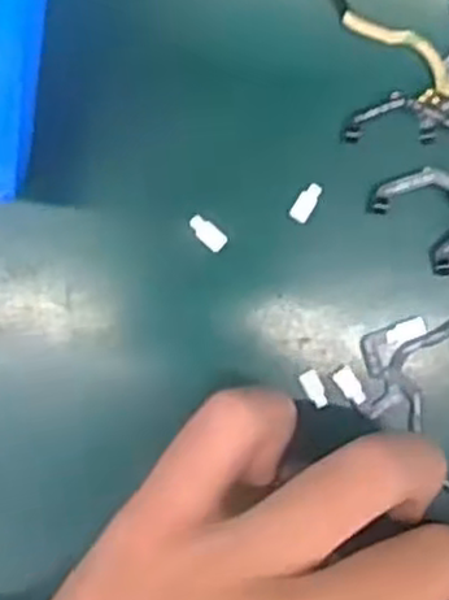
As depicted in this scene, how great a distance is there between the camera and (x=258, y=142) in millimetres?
240

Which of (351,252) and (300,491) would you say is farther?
(351,252)

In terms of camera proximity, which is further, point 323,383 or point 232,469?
point 323,383

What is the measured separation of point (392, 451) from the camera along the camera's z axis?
0.201m

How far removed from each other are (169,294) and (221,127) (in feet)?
0.149

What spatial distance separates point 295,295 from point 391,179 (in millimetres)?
41

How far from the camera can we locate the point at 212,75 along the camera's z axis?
0.236 meters

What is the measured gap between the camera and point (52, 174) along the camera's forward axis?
235 mm

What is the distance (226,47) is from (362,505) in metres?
0.121

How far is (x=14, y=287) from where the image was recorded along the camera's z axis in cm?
23.8

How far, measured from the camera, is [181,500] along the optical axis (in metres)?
0.207

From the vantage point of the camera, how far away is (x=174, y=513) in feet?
0.679

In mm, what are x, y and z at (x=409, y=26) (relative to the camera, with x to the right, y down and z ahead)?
(50, -73, 243)

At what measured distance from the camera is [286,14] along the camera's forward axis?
0.780 feet

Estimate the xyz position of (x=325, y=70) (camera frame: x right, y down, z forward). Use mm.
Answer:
(27, -60, 240)

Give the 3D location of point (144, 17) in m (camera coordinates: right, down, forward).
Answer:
(-0.020, -0.071, 0.232)

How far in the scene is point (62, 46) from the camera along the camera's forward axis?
231 millimetres

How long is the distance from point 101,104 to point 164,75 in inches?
0.69

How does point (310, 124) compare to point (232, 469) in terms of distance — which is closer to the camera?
point (232, 469)

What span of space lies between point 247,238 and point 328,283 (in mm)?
25
